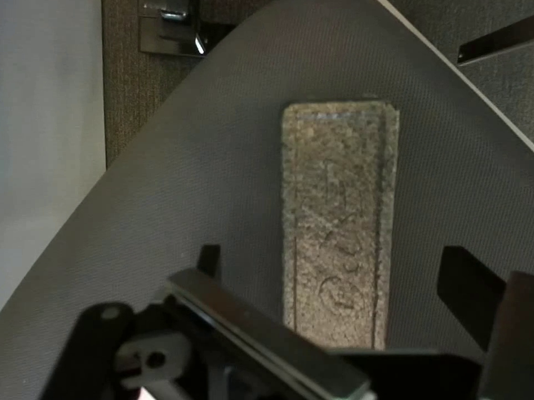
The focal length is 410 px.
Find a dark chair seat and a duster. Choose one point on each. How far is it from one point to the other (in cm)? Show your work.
Dark chair seat: pixel (209, 183), depth ≈ 22.0 cm
Duster: pixel (340, 211), depth ≈ 21.9 cm
Difference in the image plane ≈ 7.2 cm
Depth difference = 22.0 - 21.9 = 0.1 cm
Distance = sqrt(difference in the image plane^2 + depth difference^2) = sqrt(7.2^2 + 0.1^2) = 7.2 cm
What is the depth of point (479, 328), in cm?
13.4
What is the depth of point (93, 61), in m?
0.886
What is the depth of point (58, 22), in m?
0.708
